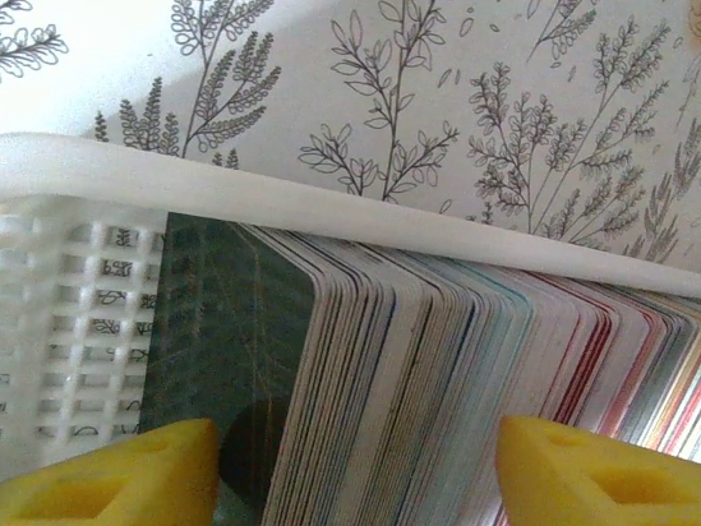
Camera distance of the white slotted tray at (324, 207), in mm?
~85mm

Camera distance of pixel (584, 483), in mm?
~67mm

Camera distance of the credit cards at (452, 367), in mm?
~92mm

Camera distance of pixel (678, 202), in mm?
~208mm

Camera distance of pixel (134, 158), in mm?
~68mm

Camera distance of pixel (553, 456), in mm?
~73mm

